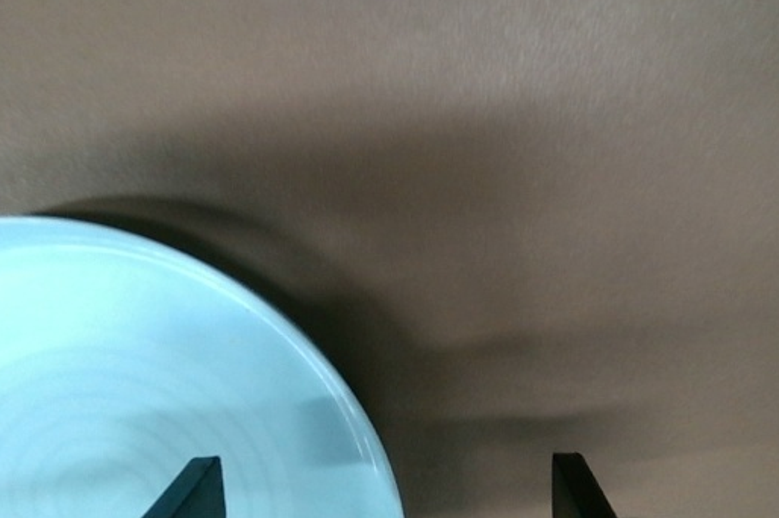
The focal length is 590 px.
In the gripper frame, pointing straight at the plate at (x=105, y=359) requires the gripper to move up.
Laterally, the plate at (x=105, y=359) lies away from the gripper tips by 8 cm left.
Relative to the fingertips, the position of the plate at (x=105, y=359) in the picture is higher.
